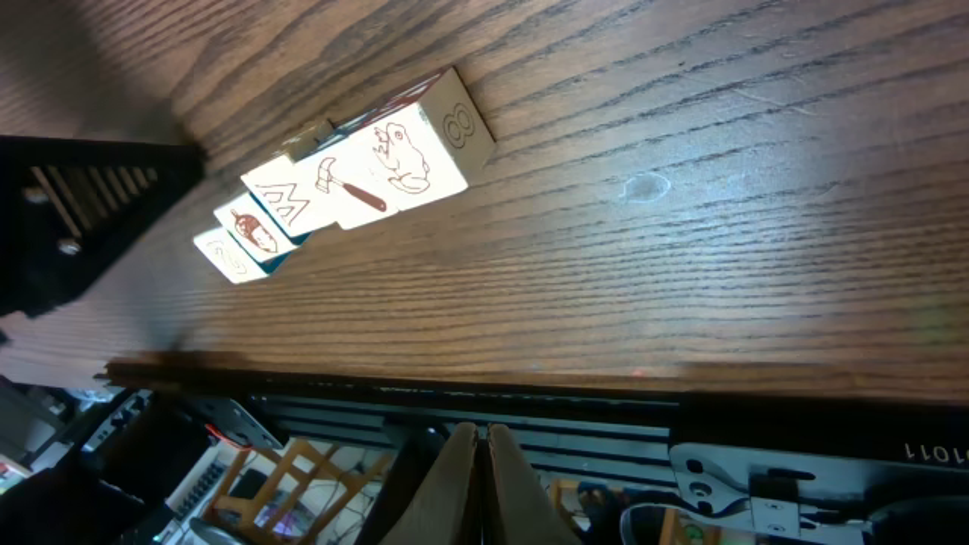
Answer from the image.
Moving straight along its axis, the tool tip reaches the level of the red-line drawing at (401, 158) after 8.2 centimeters.
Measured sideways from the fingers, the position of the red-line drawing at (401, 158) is 2.5 centimeters left.
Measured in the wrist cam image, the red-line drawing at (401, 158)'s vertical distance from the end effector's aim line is 3.9 centimeters up.
